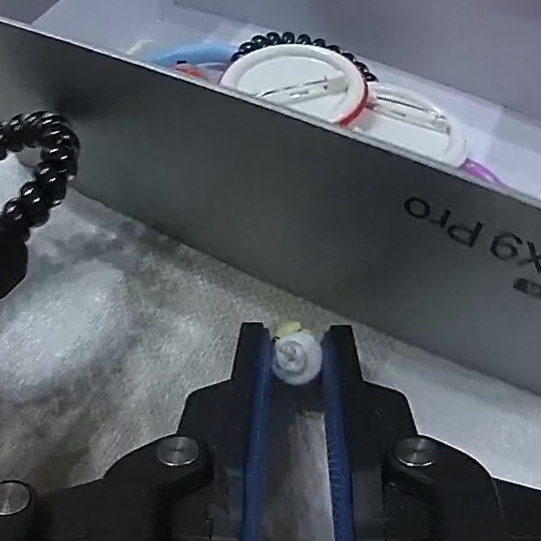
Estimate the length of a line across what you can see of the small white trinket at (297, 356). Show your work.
Physical size: about 1.4 cm
Opposite edges: (297, 322), (297, 385)
Apparent size = 385 - 322 = 63 px
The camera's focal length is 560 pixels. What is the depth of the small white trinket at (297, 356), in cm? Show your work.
Depth = focal length * physical size / apparent size = 560 * 1.4 / 63 = 12.4 cm
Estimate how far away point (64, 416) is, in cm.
11.8
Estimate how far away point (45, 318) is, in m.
0.133
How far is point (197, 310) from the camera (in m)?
0.137
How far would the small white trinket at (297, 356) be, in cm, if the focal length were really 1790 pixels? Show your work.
Depth = focal length * physical size / apparent size = 1790 * 1.4 / 63 = 39.8 cm
